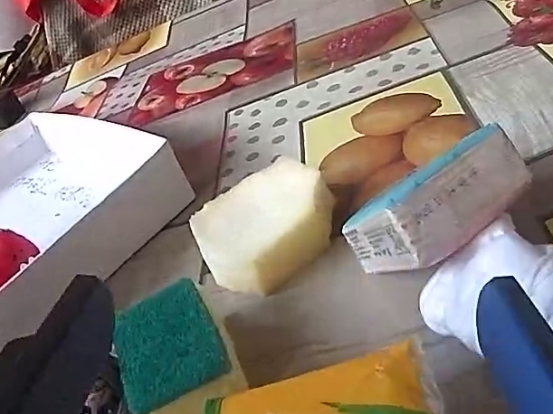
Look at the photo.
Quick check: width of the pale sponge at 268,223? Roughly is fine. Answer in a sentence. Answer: The span of the pale sponge at 268,223 from edge to edge is 6 cm.
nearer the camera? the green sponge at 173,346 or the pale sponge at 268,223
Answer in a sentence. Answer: Of the green sponge at 173,346 and the pale sponge at 268,223, the lower depth value goes to the green sponge.
